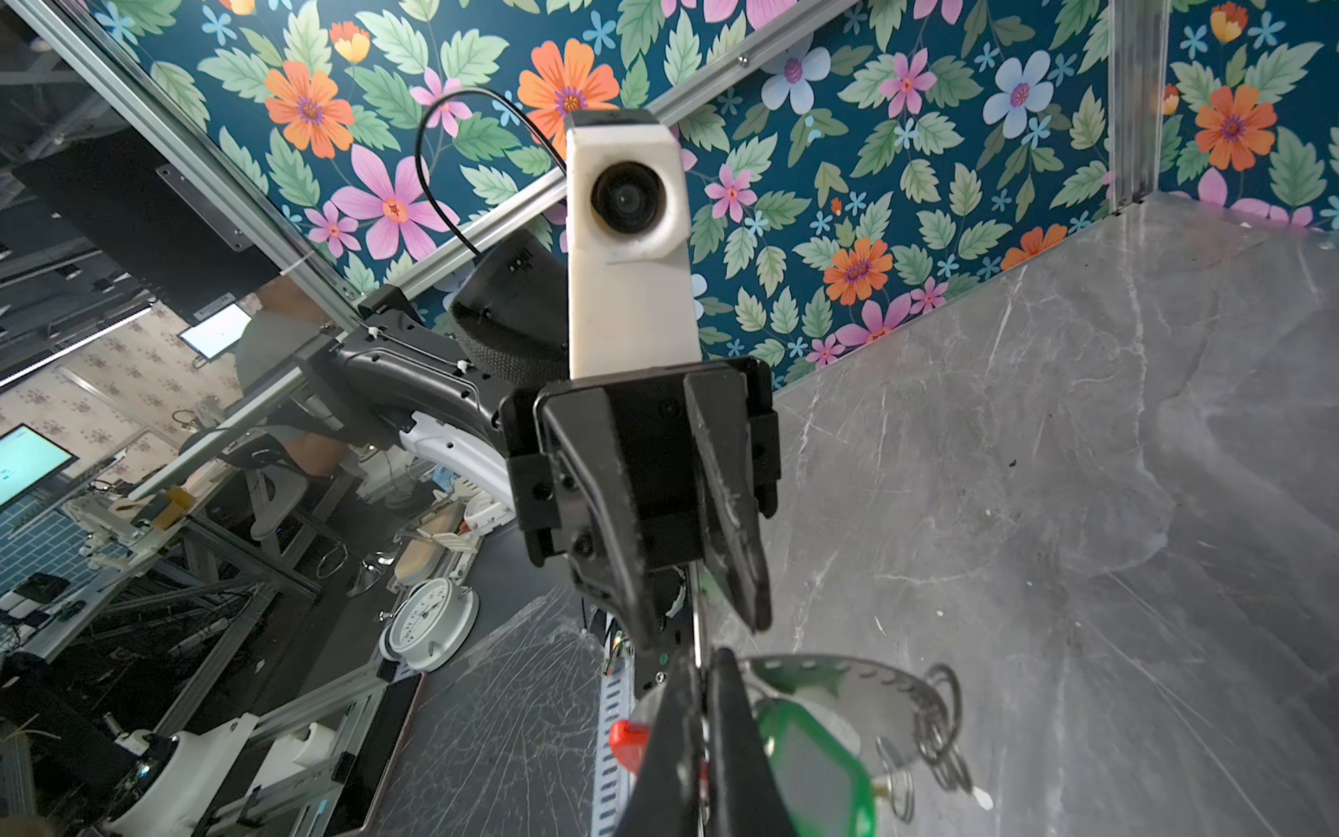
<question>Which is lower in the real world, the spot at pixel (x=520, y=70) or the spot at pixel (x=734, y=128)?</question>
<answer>the spot at pixel (x=734, y=128)</answer>
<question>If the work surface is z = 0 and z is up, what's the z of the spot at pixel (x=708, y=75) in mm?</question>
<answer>383 mm</answer>
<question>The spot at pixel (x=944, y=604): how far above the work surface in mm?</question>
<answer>0 mm</answer>
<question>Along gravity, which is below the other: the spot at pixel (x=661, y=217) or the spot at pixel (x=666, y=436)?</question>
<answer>the spot at pixel (x=666, y=436)</answer>
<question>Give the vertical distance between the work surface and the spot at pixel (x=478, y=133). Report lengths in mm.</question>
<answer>462 mm</answer>
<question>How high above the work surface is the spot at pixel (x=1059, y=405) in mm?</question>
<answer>0 mm</answer>
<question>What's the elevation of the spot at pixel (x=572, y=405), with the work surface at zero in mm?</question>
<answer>366 mm</answer>
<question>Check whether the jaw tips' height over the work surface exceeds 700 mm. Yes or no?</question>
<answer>no</answer>
